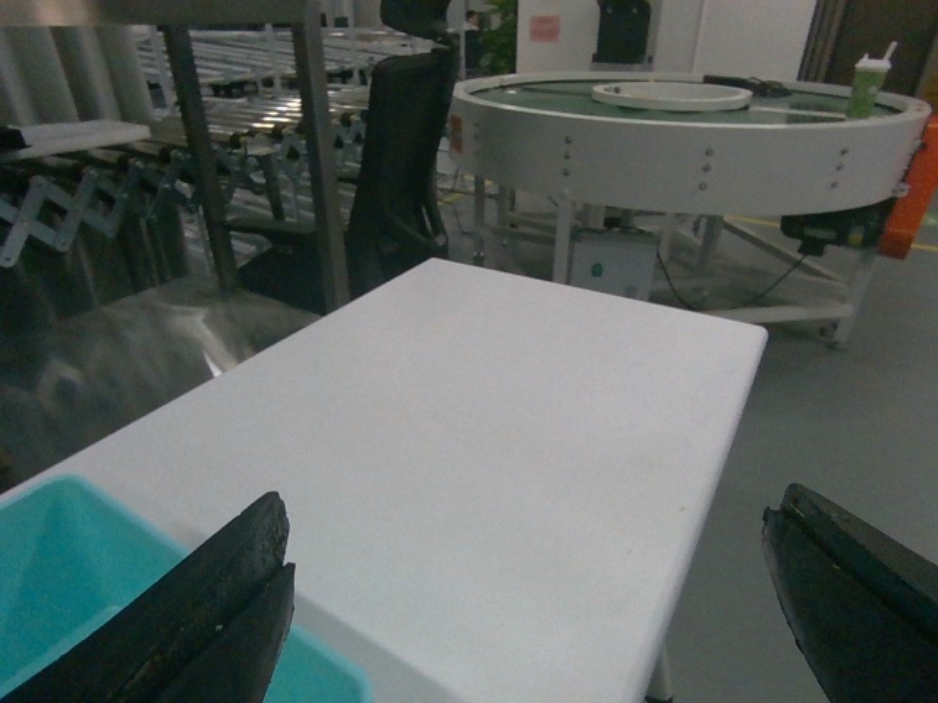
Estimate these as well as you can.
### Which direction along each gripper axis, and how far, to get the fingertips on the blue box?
Left 244 millimetres; down 202 millimetres; forward 168 millimetres

